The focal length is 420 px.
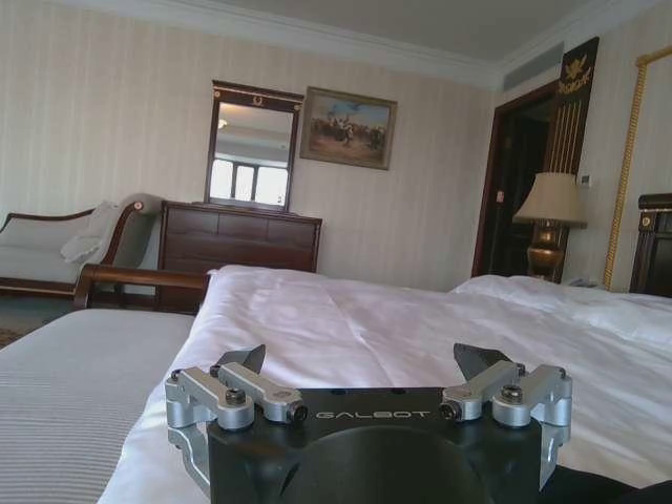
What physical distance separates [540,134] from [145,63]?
3392mm

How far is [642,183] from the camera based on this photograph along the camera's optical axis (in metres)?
2.274

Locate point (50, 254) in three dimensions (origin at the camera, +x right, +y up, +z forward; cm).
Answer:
(-193.9, 2.4, 277.1)

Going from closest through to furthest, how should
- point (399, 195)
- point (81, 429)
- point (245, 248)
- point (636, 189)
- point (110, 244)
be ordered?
point (81, 429)
point (636, 189)
point (110, 244)
point (245, 248)
point (399, 195)

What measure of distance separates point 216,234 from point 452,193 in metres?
2.162

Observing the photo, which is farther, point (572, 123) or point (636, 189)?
point (572, 123)

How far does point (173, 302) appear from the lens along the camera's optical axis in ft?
9.579

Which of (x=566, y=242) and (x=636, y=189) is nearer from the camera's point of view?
(x=636, y=189)

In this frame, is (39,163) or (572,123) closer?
(572,123)

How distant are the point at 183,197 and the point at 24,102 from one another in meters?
1.342

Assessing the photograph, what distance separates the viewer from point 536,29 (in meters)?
3.140

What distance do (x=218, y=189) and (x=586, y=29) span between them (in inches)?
114.86

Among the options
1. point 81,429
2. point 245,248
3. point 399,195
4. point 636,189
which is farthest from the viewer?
point 399,195

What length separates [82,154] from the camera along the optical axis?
3.242 meters

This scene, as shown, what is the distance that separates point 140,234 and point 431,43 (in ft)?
9.322

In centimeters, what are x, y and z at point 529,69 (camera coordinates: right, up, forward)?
(156.9, 154.6, 337.4)

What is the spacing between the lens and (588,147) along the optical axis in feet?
8.809

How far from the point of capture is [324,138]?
3.578m

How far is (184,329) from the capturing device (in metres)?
1.345

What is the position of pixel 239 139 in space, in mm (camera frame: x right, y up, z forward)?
(-812, 983, 3415)

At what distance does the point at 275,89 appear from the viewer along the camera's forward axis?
3471mm

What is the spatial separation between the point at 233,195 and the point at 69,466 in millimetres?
3015

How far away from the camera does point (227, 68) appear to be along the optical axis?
133.33 inches
